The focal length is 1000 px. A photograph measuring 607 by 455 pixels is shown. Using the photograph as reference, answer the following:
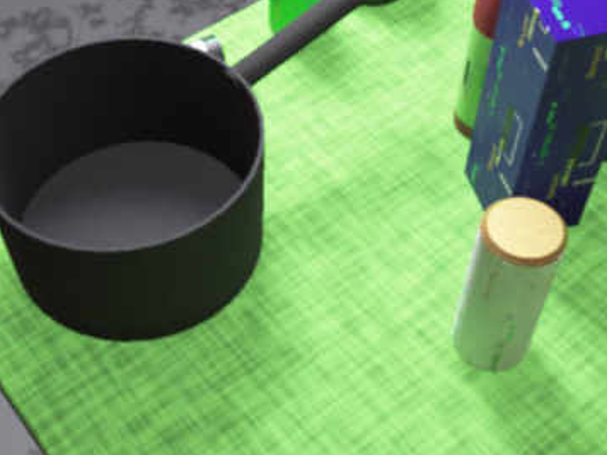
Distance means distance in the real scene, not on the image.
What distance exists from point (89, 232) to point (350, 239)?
7.95 inches

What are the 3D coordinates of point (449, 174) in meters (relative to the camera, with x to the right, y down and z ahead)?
(0.117, -0.043, 0.813)

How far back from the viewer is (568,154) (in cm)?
70.5

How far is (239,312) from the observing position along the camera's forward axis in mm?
729

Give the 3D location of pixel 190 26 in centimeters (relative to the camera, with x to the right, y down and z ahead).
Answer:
(-22.9, -40.6, 199.6)

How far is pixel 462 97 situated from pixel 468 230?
113 millimetres

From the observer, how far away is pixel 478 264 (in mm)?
627

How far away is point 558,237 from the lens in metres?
0.608

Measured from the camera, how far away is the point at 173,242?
62.8cm

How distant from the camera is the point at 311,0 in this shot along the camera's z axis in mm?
865

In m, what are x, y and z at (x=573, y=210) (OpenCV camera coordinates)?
(0.203, -0.013, 0.764)

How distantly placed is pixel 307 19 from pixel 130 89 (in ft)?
0.499

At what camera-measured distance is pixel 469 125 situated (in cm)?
82.3

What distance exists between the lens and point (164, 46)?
29.15 inches

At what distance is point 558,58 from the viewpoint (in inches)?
24.49
